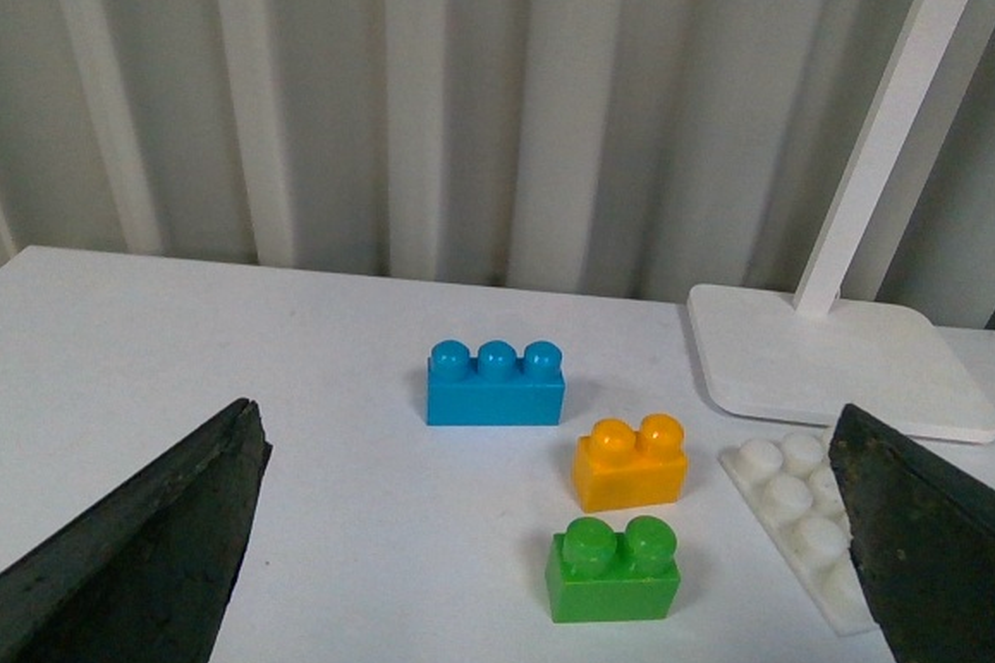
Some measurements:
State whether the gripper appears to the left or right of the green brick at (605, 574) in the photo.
left
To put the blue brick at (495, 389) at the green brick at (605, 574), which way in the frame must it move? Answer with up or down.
down
